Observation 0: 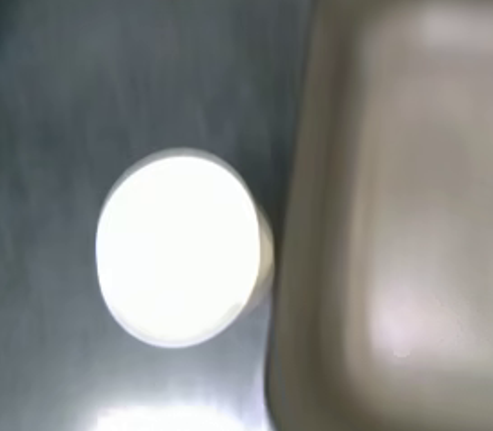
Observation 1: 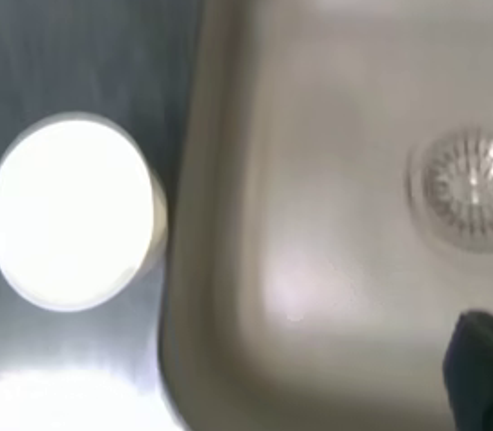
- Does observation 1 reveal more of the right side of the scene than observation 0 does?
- yes
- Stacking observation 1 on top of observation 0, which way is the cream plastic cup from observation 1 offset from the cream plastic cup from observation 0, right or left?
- left
